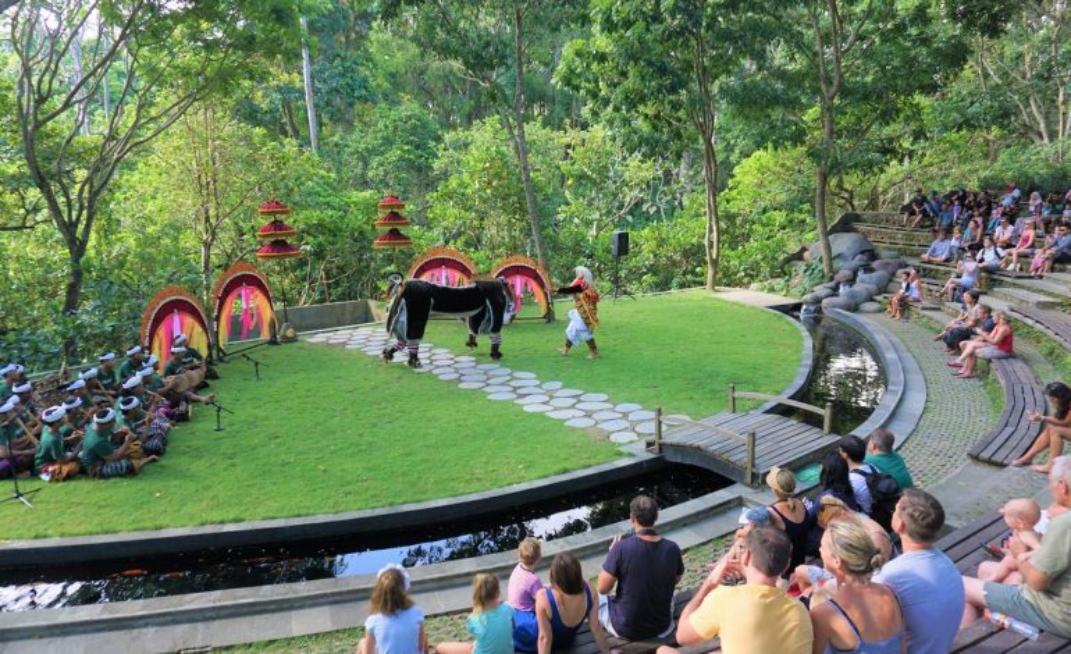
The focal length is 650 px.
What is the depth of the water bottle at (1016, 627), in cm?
334.8
